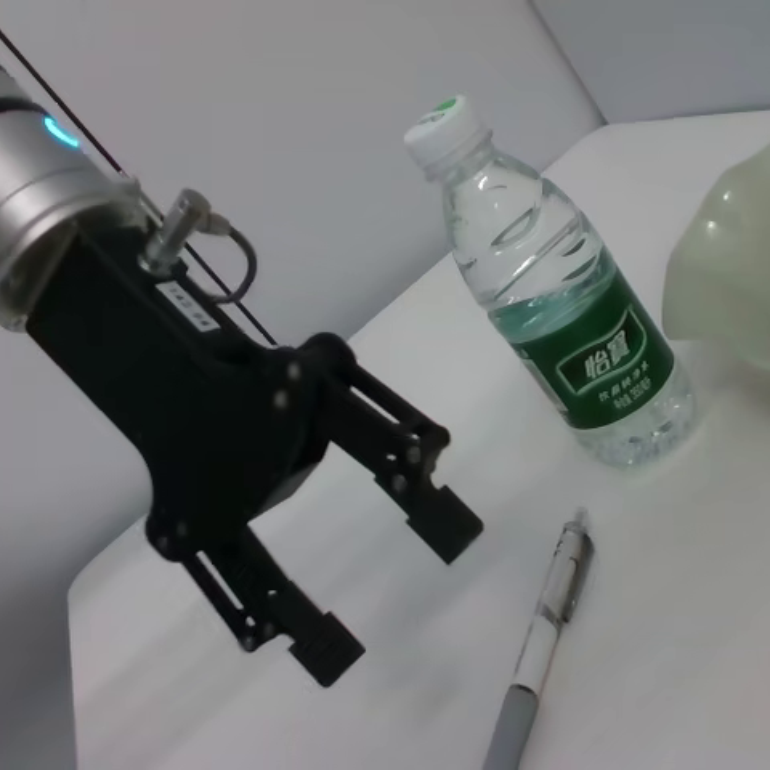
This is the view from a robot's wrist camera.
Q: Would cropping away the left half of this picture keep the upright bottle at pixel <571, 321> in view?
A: yes
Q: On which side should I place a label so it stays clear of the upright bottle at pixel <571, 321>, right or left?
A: left
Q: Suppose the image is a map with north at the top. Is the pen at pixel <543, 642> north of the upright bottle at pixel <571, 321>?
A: no
